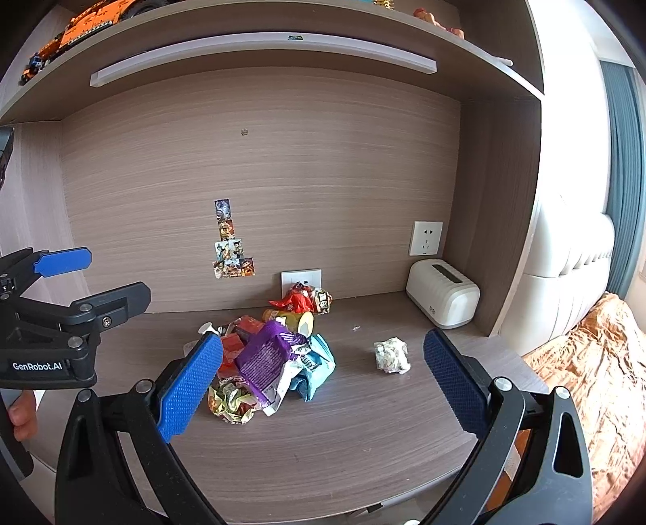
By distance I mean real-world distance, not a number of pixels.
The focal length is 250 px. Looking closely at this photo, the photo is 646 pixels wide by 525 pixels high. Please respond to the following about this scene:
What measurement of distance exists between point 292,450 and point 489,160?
24.12 inches

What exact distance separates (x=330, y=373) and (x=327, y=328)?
0.14 metres

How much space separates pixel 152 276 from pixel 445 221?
692 mm

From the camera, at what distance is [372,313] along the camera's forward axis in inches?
20.91

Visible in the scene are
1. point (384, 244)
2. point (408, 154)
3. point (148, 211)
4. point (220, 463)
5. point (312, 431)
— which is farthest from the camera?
point (384, 244)

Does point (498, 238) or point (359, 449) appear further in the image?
point (498, 238)

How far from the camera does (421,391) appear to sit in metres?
0.34

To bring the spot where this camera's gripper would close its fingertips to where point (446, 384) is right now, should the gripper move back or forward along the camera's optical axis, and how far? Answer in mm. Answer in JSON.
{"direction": "back", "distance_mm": 45}

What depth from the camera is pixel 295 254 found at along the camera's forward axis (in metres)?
0.50

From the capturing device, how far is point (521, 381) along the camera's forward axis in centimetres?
31.4

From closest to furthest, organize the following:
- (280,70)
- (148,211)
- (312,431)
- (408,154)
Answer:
(312,431) < (280,70) < (148,211) < (408,154)

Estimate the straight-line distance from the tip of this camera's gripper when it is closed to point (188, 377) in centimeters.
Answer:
7.4

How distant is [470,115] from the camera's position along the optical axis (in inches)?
16.09

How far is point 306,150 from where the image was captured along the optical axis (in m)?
0.42

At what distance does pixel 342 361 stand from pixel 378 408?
111mm

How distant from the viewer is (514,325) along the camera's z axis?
547mm

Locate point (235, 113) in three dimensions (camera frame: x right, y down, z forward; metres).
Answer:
(-0.153, -0.266, 0.357)

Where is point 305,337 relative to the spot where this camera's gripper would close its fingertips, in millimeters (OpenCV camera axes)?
(-24, 59, 187)

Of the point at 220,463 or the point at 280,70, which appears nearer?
the point at 220,463

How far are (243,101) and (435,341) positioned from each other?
450 mm

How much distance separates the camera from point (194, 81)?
30.8 centimetres

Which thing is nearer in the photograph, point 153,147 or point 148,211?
point 153,147

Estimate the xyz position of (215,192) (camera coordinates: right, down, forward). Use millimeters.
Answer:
(-196, -133, 412)

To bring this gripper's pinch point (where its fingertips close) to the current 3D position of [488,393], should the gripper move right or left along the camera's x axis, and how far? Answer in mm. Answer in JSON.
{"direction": "right", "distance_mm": 53}

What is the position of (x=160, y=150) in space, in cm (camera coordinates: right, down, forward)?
(-29.6, -20.9, 34.8)

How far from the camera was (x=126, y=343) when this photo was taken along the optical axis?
0.38m

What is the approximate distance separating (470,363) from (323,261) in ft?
1.49
